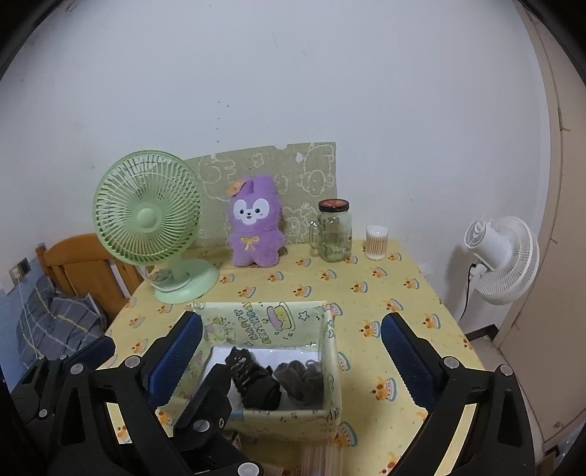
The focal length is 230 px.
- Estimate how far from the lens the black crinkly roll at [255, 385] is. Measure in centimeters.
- about 22.8 cm
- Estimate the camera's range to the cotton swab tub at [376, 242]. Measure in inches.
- about 20.4 in
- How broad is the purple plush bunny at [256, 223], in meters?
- about 0.125 m
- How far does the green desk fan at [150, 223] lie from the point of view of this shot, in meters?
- about 0.325 m
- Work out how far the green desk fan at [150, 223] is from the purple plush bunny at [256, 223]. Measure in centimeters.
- about 25.2 cm
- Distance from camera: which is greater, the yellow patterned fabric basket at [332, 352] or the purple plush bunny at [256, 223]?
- the purple plush bunny
